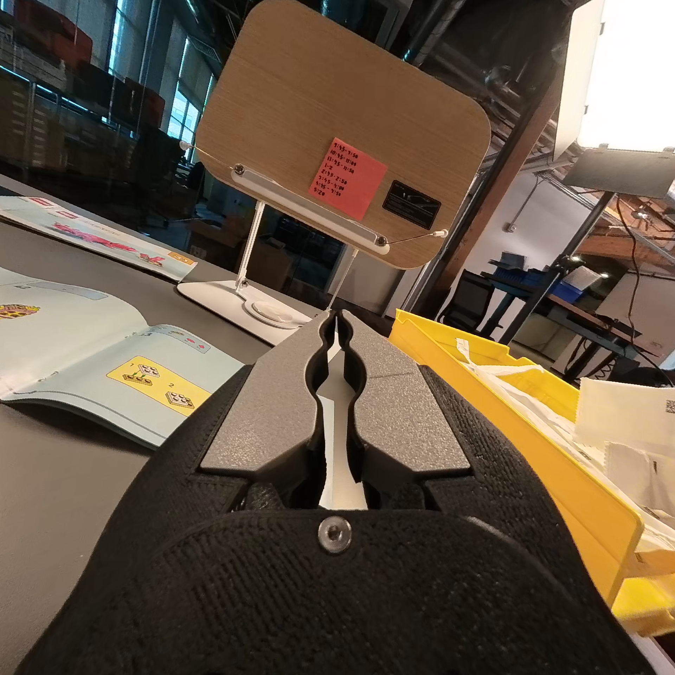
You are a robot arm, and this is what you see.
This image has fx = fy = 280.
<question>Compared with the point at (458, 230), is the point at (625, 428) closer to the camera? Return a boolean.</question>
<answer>true</answer>
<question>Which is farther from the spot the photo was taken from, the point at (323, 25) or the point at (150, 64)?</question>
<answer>the point at (150, 64)</answer>
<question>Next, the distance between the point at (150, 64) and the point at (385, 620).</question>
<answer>approximately 6401 millimetres</answer>
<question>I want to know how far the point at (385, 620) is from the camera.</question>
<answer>approximately 41 millimetres</answer>
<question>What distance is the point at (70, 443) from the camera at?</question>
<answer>approximately 148 millimetres</answer>
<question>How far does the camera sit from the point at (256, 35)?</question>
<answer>approximately 347 millimetres</answer>
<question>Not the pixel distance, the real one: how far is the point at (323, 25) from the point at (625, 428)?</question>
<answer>approximately 560 millimetres</answer>
